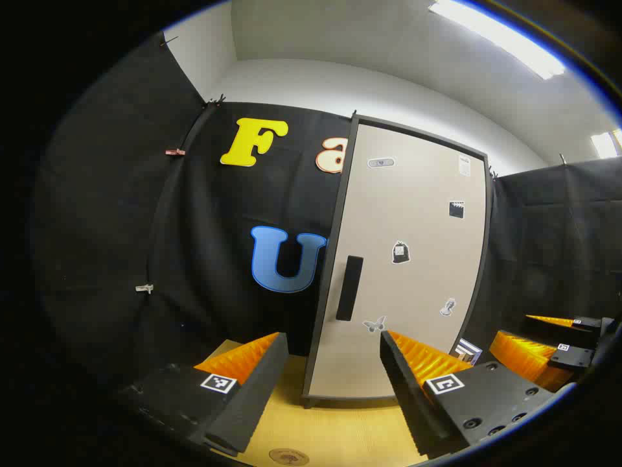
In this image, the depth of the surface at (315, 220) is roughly 888 mm.
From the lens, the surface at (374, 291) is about 394 mm away.
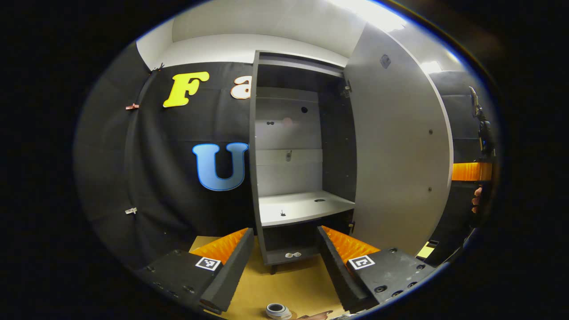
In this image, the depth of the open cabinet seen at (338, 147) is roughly 579 mm.
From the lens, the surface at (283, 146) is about 676 mm away.
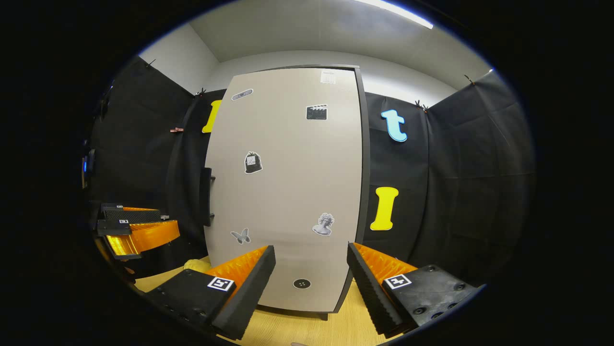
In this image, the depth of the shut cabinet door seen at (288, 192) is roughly 287 mm.
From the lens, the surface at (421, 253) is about 734 mm away.
